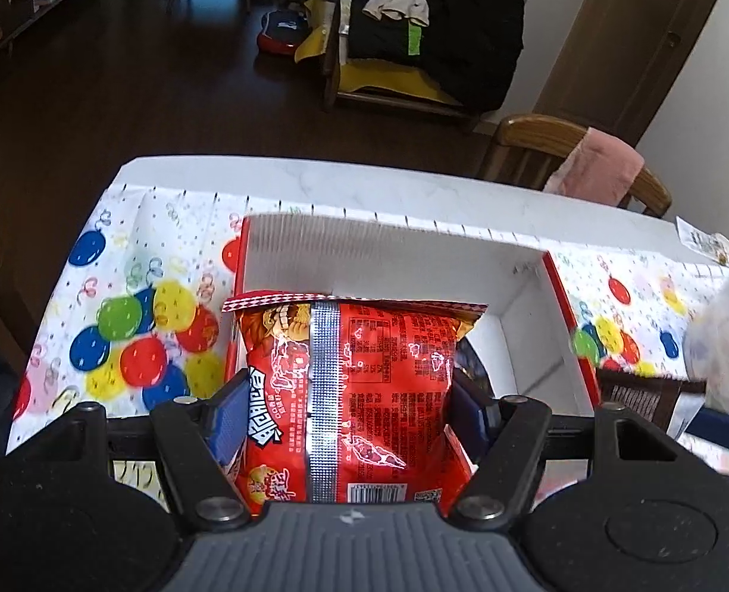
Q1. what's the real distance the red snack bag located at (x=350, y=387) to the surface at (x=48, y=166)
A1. About 187.3 cm

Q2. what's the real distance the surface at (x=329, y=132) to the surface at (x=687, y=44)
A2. About 220.5 cm

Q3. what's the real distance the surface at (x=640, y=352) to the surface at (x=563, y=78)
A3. About 210.3 cm

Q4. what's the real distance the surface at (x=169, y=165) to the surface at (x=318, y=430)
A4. About 48.0 cm

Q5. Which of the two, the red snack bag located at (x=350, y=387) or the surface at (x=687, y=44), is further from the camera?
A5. The surface at (x=687, y=44)

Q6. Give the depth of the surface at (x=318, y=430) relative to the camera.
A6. About 13.4 cm

